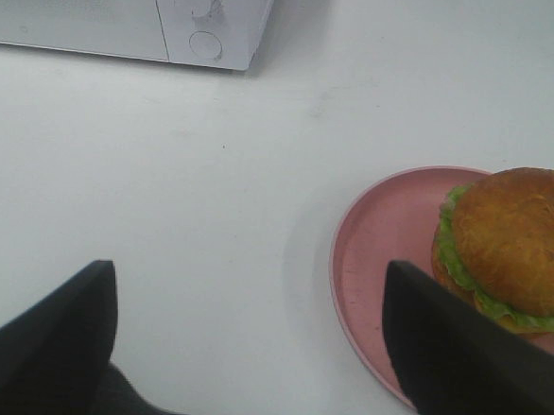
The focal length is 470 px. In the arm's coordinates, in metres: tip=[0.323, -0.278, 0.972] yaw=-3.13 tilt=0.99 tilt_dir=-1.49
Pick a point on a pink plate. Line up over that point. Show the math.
Pink plate: pixel (389, 225)
Where the gripper would land: below the image
Offset right in the image ~ 0.098 m
Offset up in the image ~ 0.150 m
Image right, in the arm's axes = (cos(yaw), sin(yaw)) = (cos(-3.13), sin(-3.13)) = (-1.000, -0.012)
Image up, in the arm's axes = (-sin(yaw), cos(yaw)) = (0.012, -1.000)
Move = offset right * image right + offset up * image up = 0.098 * (-1.000, -0.012) + 0.150 * (0.012, -1.000) = (-0.096, -0.151) m
Goal = tip + move = (0.323, -0.278) + (-0.096, -0.151) = (0.227, -0.429) m
Length of the move = sqrt((-0.096)**2 + (-0.151)**2) = 0.179 m
Lined up before the move (within 0.02 m)? 0.179 >= 0.02, so no
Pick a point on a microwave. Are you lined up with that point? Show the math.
Microwave: pixel (179, 12)
Where the gripper would land: below the image
Offset right in the image ~ -0.087 m
Offset up in the image ~ 0.366 m
Image right, in the arm's axes = (cos(yaw), sin(yaw)) = (cos(-3.13), sin(-3.13)) = (-1.000, -0.012)
Image up, in the arm's axes = (-sin(yaw), cos(yaw)) = (0.012, -1.000)
Move = offset right * image right + offset up * image up = -0.087 * (-1.000, -0.012) + 0.366 * (0.012, -1.000) = (0.091, -0.365) m
Goal = tip + move = (0.323, -0.278) + (0.091, -0.365) = (0.414, -0.643) m
Length of the move = sqrt(0.091**2 + (-0.365)**2) = 0.376 m
Lined up (within 0.02 m)? 0.376 >= 0.02, so no
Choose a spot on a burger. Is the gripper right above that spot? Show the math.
Burger: pixel (493, 237)
Where the gripper would land: below the image
Offset right in the image ~ 0.137 m
Offset up in the image ~ 0.091 m
Image right, in the arm's axes = (cos(yaw), sin(yaw)) = (cos(-3.13), sin(-3.13)) = (-1.000, -0.012)
Image up, in the arm's axes = (-sin(yaw), cos(yaw)) = (0.012, -1.000)
Move = offset right * image right + offset up * image up = 0.137 * (-1.000, -0.012) + 0.091 * (0.012, -1.000) = (-0.136, -0.093) m
Goal = tip + move = (0.323, -0.278) + (-0.136, -0.093) = (0.187, -0.371) m
Length of the move = sqrt((-0.136)**2 + (-0.093)**2) = 0.165 m
Lined up (within 0.02 m)? 0.165 >= 0.02, so no
